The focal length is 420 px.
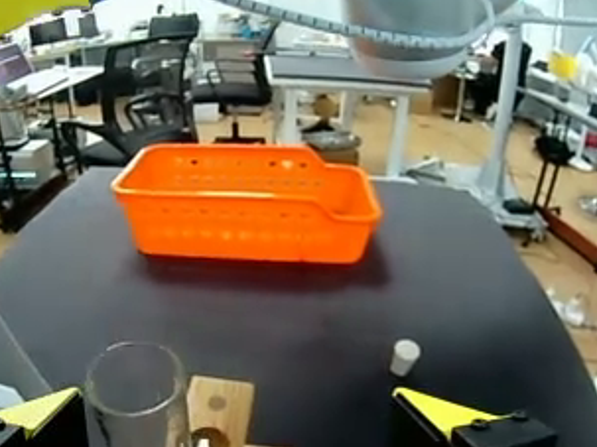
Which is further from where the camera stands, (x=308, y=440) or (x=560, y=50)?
(x=560, y=50)

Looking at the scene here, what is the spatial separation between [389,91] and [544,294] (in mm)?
1419

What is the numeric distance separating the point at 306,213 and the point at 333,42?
342.6 centimetres

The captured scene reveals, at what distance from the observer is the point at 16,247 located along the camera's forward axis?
0.459 m

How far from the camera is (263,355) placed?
0.351 m

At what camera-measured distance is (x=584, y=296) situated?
1.709 m

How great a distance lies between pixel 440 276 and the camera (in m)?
0.472

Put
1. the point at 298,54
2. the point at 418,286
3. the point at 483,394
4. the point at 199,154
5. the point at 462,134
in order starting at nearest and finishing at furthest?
the point at 483,394
the point at 418,286
the point at 199,154
the point at 298,54
the point at 462,134

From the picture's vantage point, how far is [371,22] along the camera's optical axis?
27.1cm

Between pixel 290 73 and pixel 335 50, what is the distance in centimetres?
175.2

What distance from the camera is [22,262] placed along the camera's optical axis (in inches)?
16.92

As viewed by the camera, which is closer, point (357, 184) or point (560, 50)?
point (357, 184)

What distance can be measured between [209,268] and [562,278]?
2.026 m

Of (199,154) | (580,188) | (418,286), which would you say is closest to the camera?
(418,286)

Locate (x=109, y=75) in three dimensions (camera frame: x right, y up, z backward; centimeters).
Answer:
(-67.6, 55.6, -135.8)

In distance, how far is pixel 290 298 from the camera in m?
0.421

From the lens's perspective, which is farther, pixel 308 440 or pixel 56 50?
pixel 56 50

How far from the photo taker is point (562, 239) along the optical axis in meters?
2.149

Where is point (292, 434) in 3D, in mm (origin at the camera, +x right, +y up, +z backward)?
(0, -156, -283)

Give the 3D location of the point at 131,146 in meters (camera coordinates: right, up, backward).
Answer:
(-0.631, 0.301, -1.491)

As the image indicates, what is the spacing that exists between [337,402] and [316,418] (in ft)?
0.079

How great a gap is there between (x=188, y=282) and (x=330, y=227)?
161 millimetres

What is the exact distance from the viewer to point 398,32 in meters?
0.267
